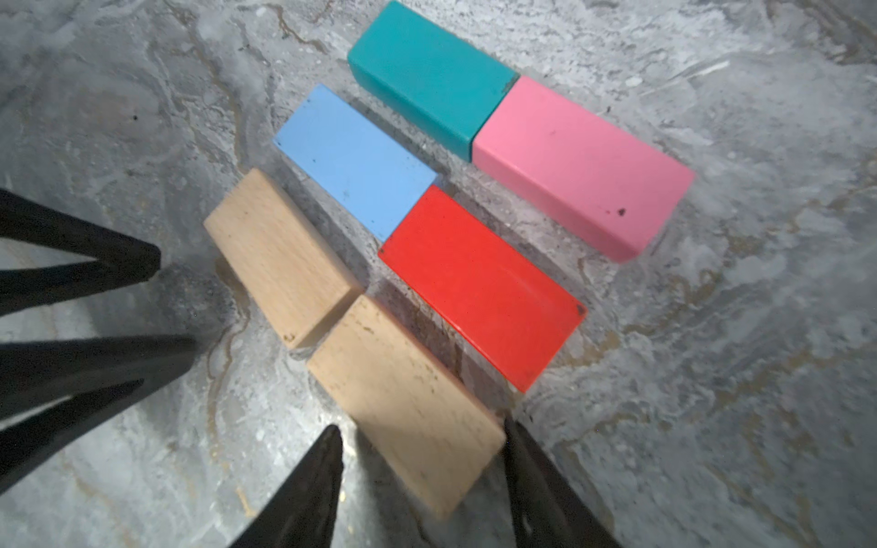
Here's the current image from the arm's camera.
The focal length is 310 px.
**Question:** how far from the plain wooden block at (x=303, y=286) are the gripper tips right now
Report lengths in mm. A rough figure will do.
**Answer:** 61 mm

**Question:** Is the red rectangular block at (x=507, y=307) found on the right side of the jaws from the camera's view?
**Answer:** Yes

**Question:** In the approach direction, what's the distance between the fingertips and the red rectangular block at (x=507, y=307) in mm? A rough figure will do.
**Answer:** 14 mm

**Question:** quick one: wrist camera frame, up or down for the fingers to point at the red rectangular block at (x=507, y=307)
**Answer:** Up

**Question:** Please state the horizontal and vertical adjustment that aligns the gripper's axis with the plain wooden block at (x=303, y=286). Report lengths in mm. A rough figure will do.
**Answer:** Left: 41 mm, then up: 38 mm

